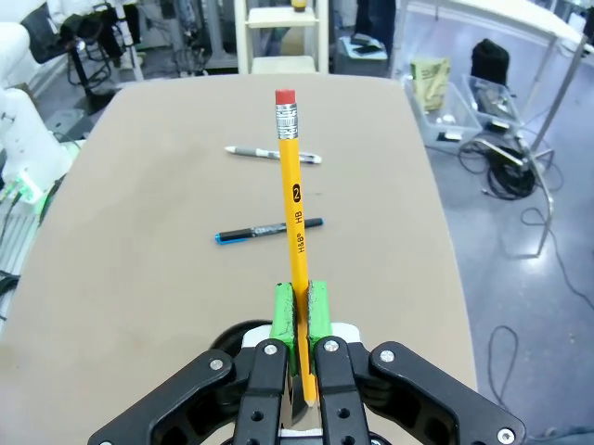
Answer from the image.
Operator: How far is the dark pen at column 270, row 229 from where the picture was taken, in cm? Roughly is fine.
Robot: approximately 40 cm
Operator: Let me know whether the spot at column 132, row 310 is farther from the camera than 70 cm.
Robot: no
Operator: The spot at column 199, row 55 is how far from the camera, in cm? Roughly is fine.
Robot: approximately 211 cm
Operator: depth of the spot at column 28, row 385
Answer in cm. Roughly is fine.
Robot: approximately 28 cm
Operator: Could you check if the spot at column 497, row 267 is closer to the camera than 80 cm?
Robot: no
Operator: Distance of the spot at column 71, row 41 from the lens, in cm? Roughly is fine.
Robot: approximately 156 cm
